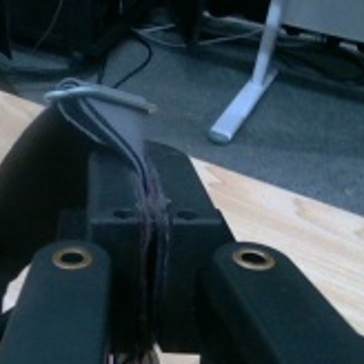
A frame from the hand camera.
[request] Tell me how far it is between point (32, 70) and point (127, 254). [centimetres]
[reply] 170.7 cm.
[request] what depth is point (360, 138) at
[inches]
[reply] 63.3 in.
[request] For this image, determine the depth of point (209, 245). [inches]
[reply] 3.3 in.
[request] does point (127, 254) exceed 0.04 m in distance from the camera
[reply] Yep.
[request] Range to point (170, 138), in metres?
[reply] 1.496 m.
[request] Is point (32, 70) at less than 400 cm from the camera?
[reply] Yep.
